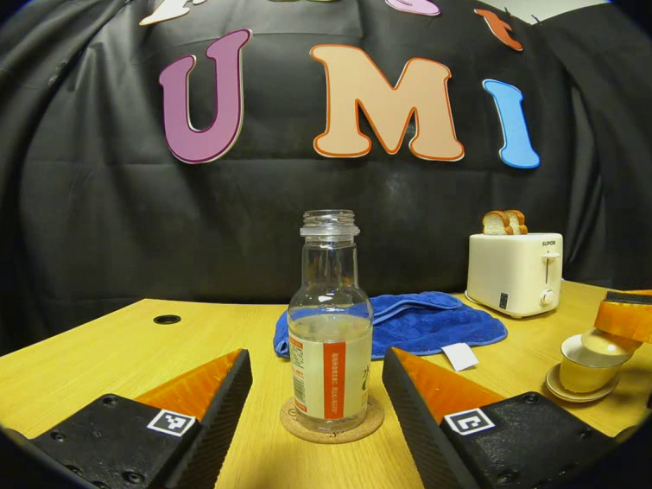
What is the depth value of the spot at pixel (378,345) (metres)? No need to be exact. ~0.34 metres
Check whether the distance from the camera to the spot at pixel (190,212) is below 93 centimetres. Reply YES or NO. YES
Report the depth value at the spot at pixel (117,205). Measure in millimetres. ~491 millimetres
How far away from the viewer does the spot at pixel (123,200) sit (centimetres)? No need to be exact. ~49 centimetres
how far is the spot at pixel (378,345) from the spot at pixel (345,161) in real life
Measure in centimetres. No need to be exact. ~38 centimetres
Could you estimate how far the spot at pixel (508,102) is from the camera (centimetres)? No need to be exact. ~53 centimetres
